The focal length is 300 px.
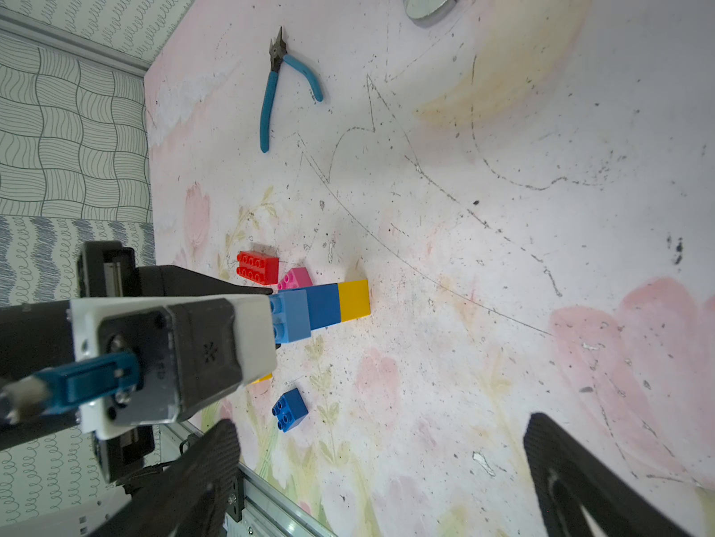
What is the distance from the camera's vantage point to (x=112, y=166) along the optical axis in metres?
0.697

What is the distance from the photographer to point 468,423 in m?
0.225

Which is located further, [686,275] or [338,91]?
[338,91]

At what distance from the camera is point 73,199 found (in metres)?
0.654

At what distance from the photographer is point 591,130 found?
0.533 feet

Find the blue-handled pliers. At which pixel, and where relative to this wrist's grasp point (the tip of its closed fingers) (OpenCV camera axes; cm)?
(270, 94), offset (-11.2, -24.5, 27.3)

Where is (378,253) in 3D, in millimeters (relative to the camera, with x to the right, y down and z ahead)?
(20, -13, 275)

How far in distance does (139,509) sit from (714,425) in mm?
233

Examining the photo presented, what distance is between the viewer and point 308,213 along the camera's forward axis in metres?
0.341

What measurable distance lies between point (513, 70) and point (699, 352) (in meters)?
0.181

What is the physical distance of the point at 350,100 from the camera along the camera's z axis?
0.946 feet

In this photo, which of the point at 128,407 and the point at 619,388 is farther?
the point at 619,388

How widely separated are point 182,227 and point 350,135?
0.451 m

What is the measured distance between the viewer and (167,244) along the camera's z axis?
2.175ft

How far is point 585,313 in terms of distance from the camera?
0.170 meters

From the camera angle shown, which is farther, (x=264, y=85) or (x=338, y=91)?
(x=264, y=85)

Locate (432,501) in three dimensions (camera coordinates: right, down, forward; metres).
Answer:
(0.063, 0.181, 0.250)

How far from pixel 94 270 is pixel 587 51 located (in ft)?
0.920
